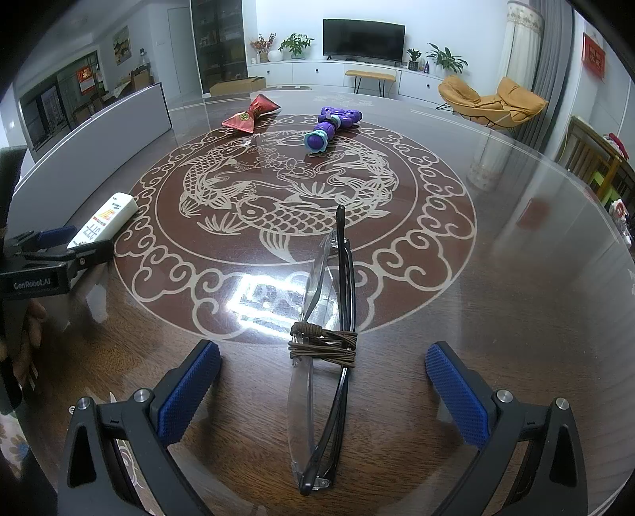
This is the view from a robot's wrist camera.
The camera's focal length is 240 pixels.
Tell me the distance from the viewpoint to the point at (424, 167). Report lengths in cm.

Estimated at 22.2 cm.

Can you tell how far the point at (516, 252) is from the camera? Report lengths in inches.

Approximately 6.1 in.

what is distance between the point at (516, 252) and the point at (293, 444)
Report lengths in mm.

My estimate is 208 mm.

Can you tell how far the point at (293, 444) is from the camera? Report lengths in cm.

I'd estimate 8.9 cm.

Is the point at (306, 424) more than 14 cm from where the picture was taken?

no

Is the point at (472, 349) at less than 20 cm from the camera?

yes

